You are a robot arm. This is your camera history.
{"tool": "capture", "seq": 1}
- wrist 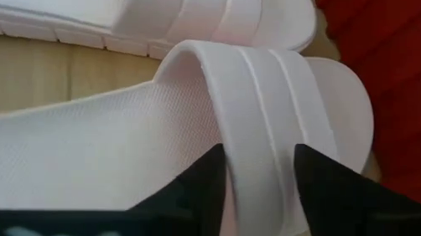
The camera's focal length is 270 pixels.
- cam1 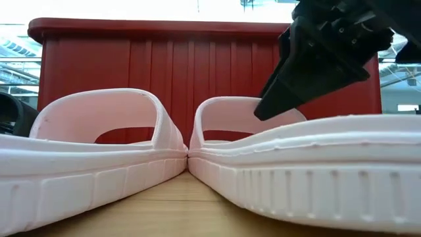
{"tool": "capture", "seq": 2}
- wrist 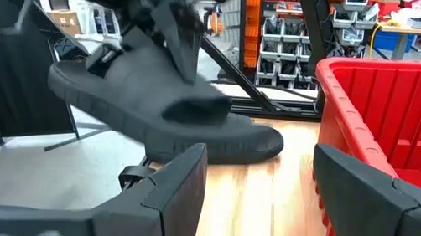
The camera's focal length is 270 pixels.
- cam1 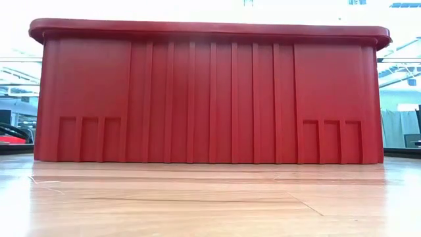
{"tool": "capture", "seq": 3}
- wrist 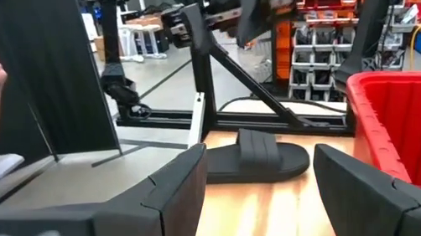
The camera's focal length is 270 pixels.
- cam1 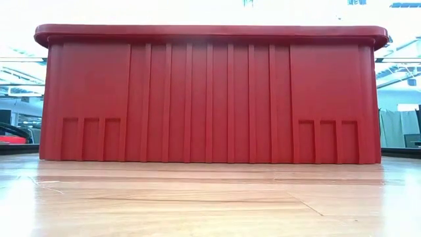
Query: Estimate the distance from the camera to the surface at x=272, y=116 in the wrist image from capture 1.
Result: About 4.2 in
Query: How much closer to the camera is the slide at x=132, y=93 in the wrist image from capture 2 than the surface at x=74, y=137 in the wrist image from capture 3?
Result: 73.3 in
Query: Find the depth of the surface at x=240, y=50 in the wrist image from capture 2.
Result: About 100.2 in
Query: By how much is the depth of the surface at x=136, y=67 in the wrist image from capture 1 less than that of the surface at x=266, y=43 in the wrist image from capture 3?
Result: 93.8 in
